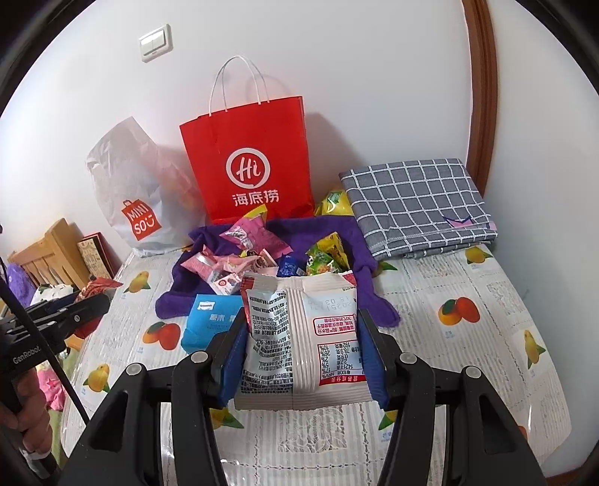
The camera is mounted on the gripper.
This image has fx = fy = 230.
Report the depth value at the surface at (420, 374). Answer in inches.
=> That's 2.5 in.
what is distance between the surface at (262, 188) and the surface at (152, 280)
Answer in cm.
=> About 30.9 cm, straight-line.
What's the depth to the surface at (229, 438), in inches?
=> Roughly 7.9 in.
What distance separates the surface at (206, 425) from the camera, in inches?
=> It's 1.9 in away.
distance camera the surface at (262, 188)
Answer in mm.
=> 429 mm.
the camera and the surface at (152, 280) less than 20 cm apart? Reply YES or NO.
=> NO
